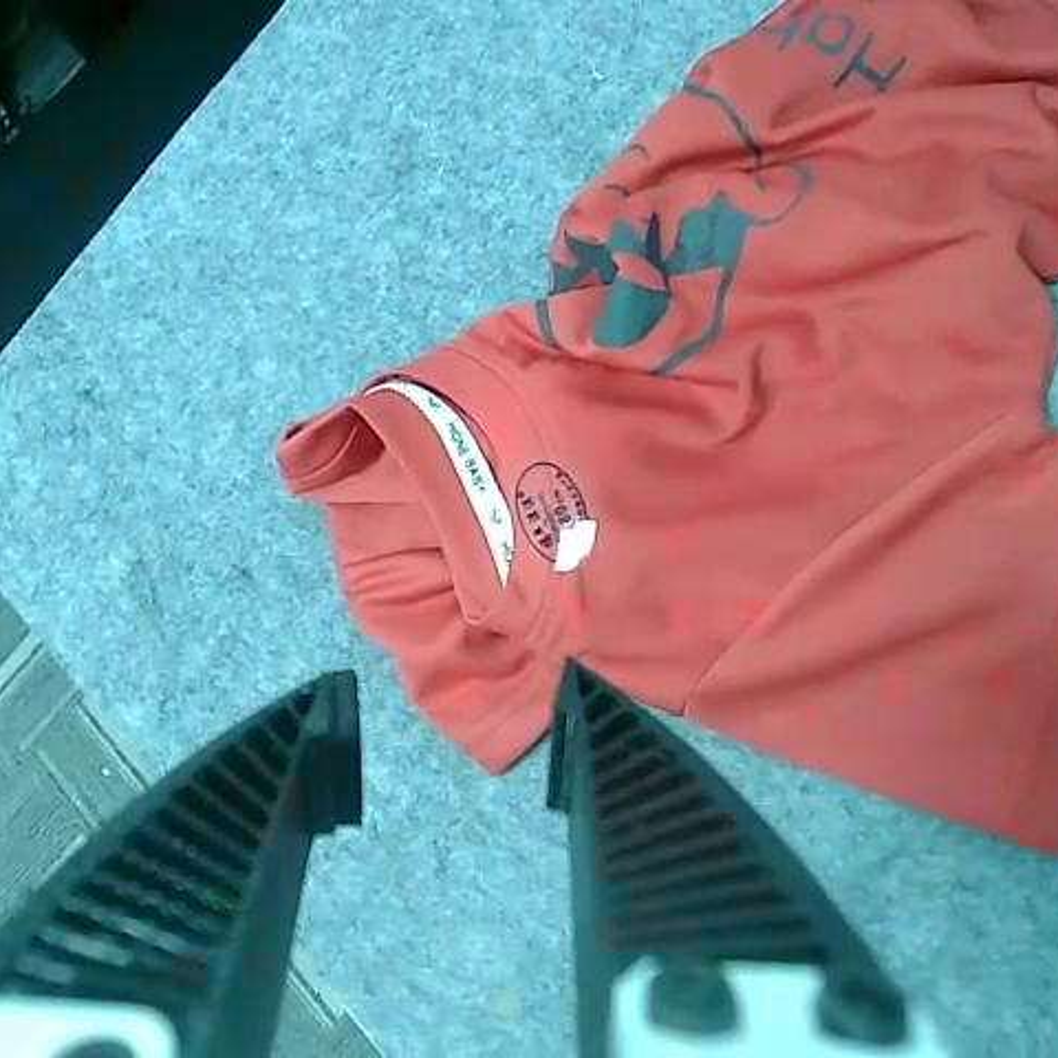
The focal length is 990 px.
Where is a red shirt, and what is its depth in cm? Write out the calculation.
Pixel: (816, 441)
Endpoints: (296, 426), (1052, 426)
Size in pixels = 1052 - 296 = 756 px
Actual size ≈ 22.4 cm
Depth = focal length * actual size / size in pixels = 990 * 22.4 / 756 = 29.3 cm
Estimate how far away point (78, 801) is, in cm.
115.5
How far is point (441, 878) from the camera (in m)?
0.32
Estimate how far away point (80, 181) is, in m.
0.78
